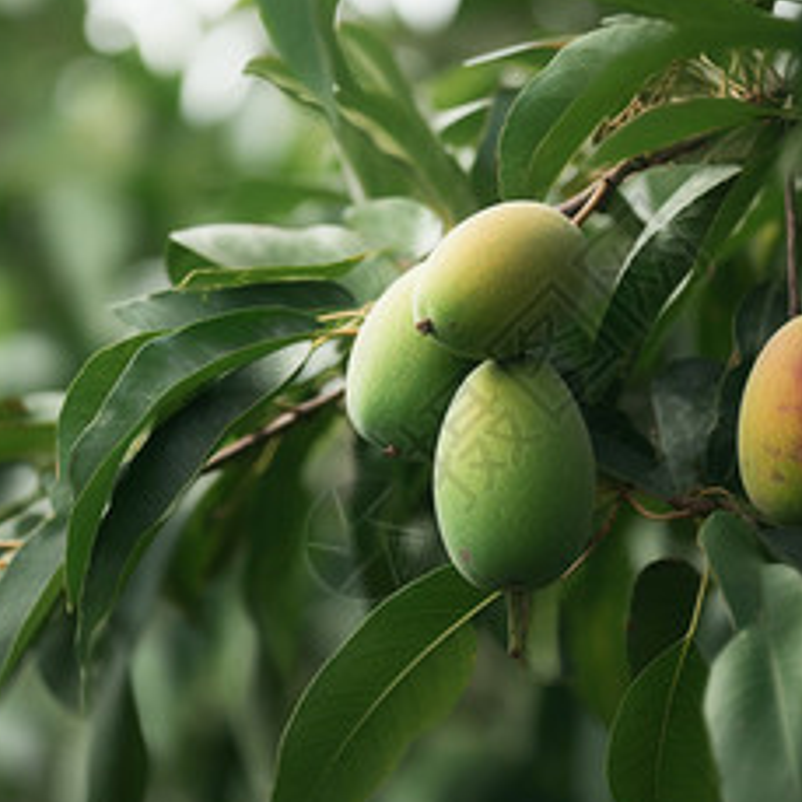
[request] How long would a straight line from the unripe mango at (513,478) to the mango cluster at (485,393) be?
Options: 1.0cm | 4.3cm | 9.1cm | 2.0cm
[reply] 4.3cm
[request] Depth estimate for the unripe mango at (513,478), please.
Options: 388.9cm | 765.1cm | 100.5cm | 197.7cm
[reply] 100.5cm
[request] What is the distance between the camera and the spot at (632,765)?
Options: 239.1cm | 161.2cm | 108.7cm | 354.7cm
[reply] 108.7cm
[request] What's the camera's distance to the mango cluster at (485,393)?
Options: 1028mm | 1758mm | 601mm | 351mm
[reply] 1028mm
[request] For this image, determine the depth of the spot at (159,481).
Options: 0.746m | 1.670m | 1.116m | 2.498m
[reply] 1.116m
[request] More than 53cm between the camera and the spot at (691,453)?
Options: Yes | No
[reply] Yes
